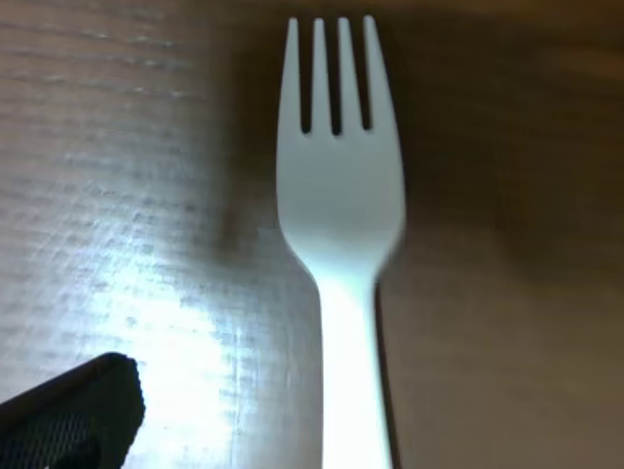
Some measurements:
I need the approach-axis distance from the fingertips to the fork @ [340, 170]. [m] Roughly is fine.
The fork @ [340, 170] lies ahead of the gripper tips, along the gripper axis, by 0.04 metres.
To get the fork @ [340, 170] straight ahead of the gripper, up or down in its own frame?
In the gripper frame, pointing straight at the fork @ [340, 170] requires the gripper to move up.
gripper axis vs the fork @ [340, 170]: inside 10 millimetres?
No
